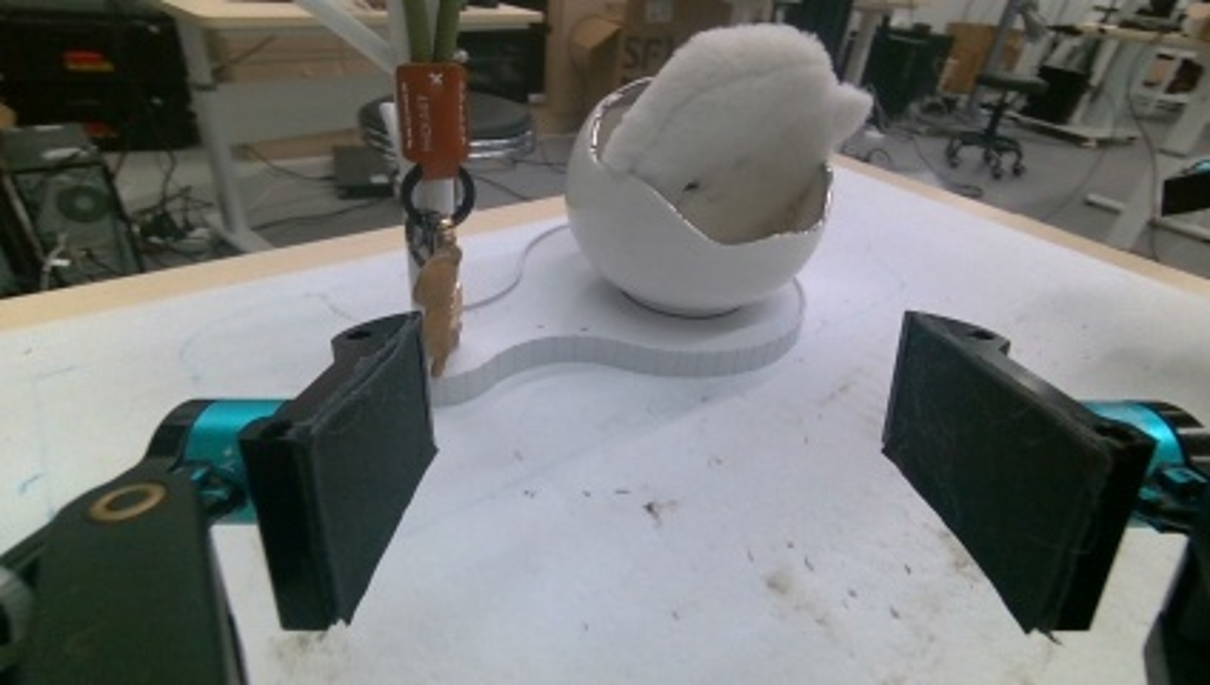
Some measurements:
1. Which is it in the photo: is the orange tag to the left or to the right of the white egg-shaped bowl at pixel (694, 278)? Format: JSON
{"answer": "left"}
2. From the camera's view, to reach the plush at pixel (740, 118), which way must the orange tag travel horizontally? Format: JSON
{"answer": "right"}
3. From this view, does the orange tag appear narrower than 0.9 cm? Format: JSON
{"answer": false}
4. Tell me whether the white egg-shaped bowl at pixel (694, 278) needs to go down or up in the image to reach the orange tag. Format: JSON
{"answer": "up"}
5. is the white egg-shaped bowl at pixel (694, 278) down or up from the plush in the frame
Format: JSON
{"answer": "down"}
